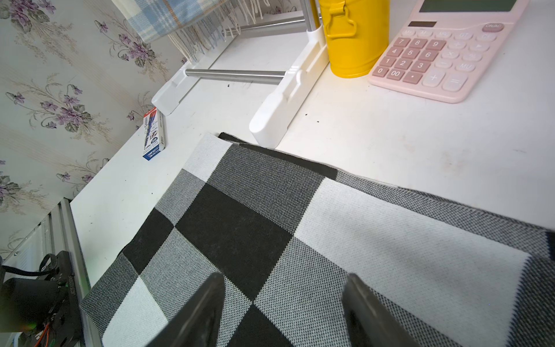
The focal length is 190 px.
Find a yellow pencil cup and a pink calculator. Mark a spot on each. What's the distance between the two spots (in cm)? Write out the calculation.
Yellow pencil cup: at (355, 20), depth ≈ 24.6 cm
Pink calculator: at (438, 55), depth ≈ 24.3 cm
Difference across the image ≈ 11.1 cm
Depth difference = 24.6 - 24.3 = 0.3 cm
Straight-line distance = sqrt(difference across the image^2 + depth difference^2) = sqrt(11.1^2 + 0.3^2) = 11.1 cm
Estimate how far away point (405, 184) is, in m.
0.20
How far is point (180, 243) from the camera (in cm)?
27.4
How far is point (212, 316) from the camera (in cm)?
8.6
